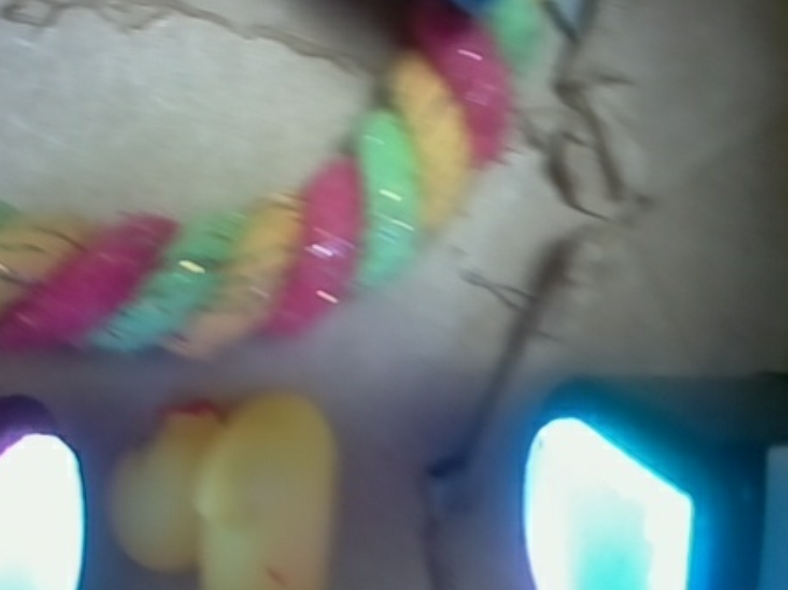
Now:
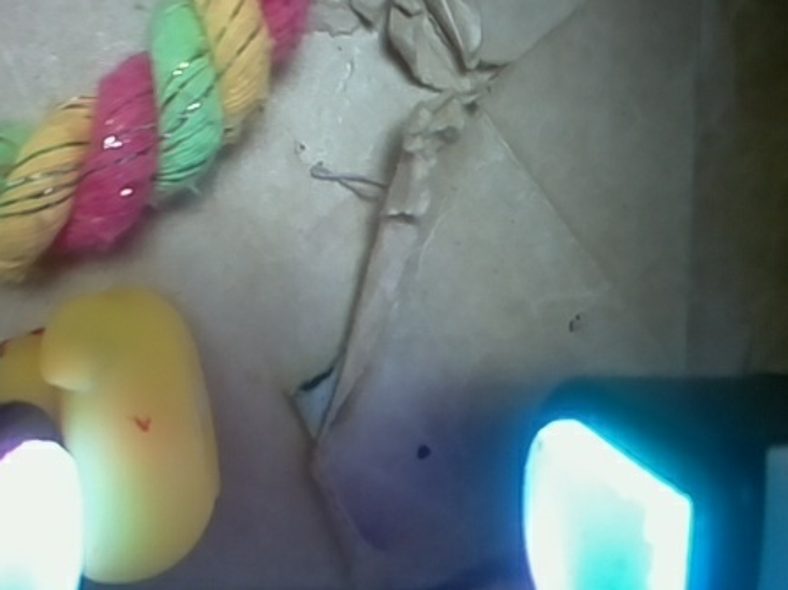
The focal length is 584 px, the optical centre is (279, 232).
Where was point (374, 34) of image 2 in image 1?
[540, 155]
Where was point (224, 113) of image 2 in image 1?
[416, 230]
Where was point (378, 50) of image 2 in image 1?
[541, 170]
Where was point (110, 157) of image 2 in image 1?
[316, 263]
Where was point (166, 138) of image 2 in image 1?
[366, 251]
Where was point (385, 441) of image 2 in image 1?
[496, 527]
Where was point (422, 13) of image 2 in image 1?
[590, 143]
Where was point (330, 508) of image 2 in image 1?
[438, 580]
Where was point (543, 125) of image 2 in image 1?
[679, 256]
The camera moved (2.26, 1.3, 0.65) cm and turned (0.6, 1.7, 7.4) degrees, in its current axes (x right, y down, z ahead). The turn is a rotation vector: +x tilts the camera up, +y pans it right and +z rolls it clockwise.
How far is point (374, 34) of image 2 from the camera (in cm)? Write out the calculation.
Same point in image 1: (540, 155)
Lens distortion: small
With the camera's turn undone = (540, 155) rotated by (-0.6, -1.7, -7.4) degrees = (508, 131)
Parallax in x = 508 - 374 = 134 px
Pixels from centre = 508 - 279 = 229 px
Depth = (focal length · move right - pixels from centre · move ahead) / parallax = (584 · 2.26 - 229 · 0.65) / 134 = (1319.84 - 148.85) / 134 = 1170.99 / 134 = 8.7 cm
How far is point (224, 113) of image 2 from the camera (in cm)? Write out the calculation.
Same point in image 1: (416, 230)
Lens distortion: small
With the camera's turn undone = (416, 230) rotated by (-0.6, -1.7, -7.4) degrees = (397, 220)
Parallax in x = 397 - 224 = 173 px
Pixels from centre = 397 - 279 = 118 px
Depth = (focal length · move right - pixels from centre · move ahead) / parallax = (584 · 2.26 - 118 · 0.65) / 173 = (1319.84 - 76.7) / 173 = 1243.14 / 173 = 7.2 cm
